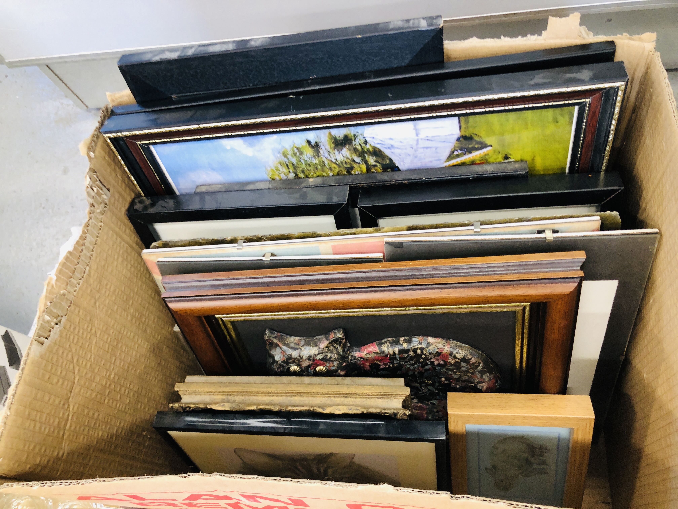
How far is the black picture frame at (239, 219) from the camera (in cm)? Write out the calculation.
Edges: (132, 223), (348, 202)
True span ≈ 31.7 cm
Span in pixels = √((348 − 132)² + (223 − 202)²) = 217 px
Focal length ≈ 510 px
Distance from the camera = focal length × true span ÷ span in pixels = 510 × 31.7 ÷ 217 = 74.5 cm
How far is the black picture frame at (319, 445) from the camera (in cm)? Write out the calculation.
Edges: (163, 438), (446, 457)
True span ≈ 38.0 cm
Span in pixels = √((446 − 163)² + (457 − 438)²) = 284 px
Distance from the camera = focal length × true span ÷ span in pixels = 510 × 38.0 ÷ 284 = 68.2 cm
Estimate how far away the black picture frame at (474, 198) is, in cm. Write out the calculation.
Edges: (358, 208), (621, 190)
True span ≈ 35.6 cm
Span in pixels = √((621 − 358)² + (208 − 190)²) = 264 px
Distance from the camera = focal length × true span ÷ span in pixels = 510 × 35.6 ÷ 264 = 68.8 cm
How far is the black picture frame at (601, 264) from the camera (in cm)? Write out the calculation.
Edges: (384, 247), (656, 247)
True span ≈ 34.2 cm
Span in pixels = 656 − 384 = 272 px
Distance from the camera = focal length × true span ÷ span in pixels = 510 × 34.2 ÷ 272 = 64.1 cm
